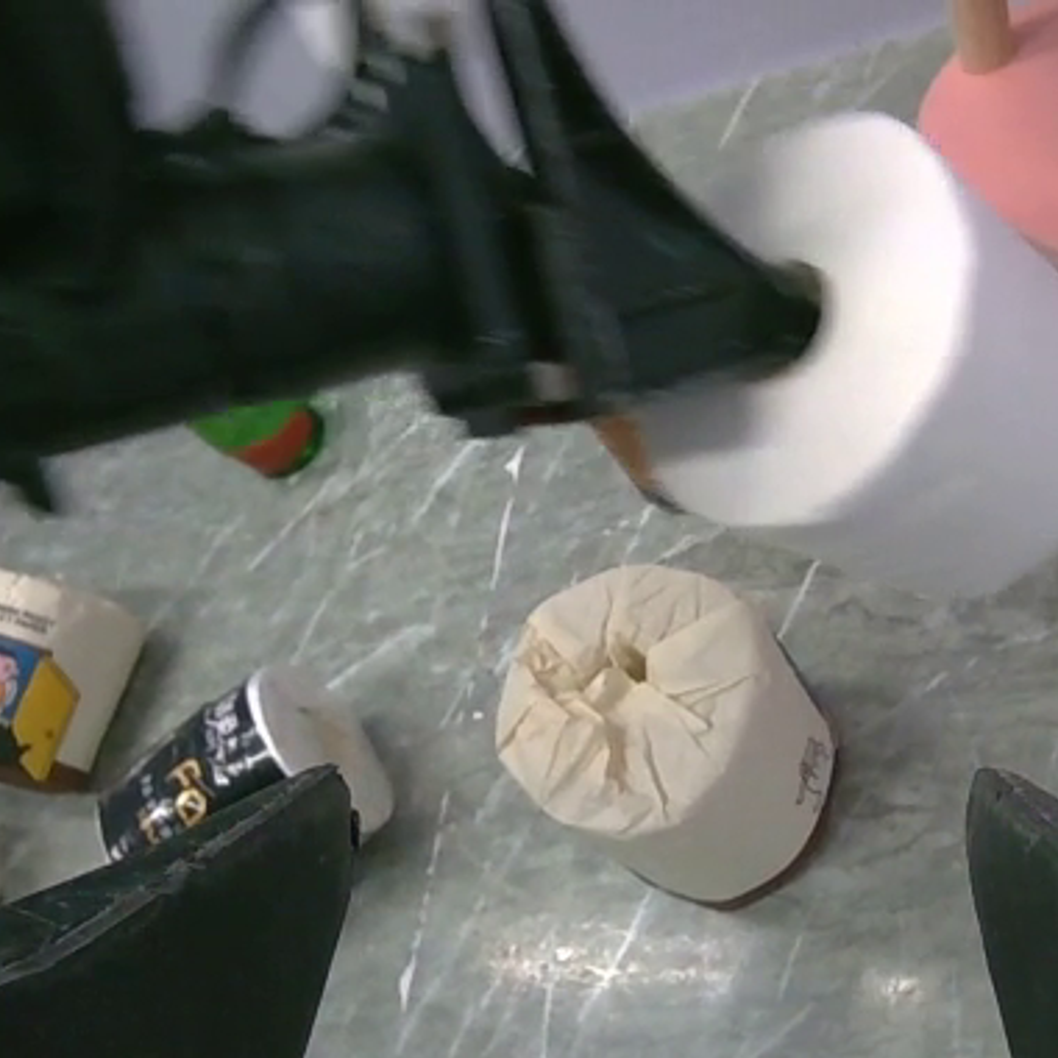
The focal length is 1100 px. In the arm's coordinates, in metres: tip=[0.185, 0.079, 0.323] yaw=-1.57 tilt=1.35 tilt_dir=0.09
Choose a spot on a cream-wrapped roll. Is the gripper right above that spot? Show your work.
Cream-wrapped roll: pixel (658, 725)
Where the gripper would land: (1019, 1056)
Offset right in the image ≈ -0.098 m
Offset up in the image ≈ 0.106 m
Image right, in the arm's axes = (cos(yaw), sin(yaw)) = (cos(-1.57), sin(-1.57)) = (0.001, -1.000)
Image up, in the arm's axes = (-sin(yaw), cos(yaw)) = (1.000, 0.001)
Move = offset right × image right + offset up × image up = -0.098 × (0.001, -1.000) + 0.106 × (1.000, 0.001) = (0.106, 0.098) m
Goal = tip + move = (0.185, 0.079) + (0.106, 0.098) = (0.291, 0.177) m
Distance to move = √(0.106² + 0.098²) = 0.144 m
Lined up (within 0.02 m)? 0.144 ≥ 0.02, so no
